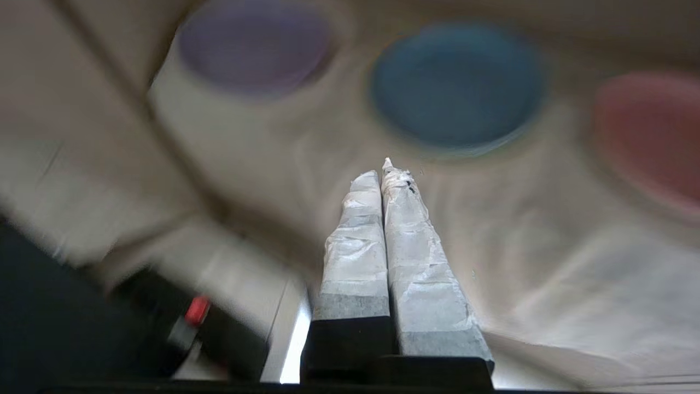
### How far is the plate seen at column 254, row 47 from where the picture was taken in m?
Around 0.470 m

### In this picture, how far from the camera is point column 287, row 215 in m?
Around 0.499 m

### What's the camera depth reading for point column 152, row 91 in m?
Around 0.473 m

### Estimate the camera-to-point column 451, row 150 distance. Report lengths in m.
Around 0.355 m

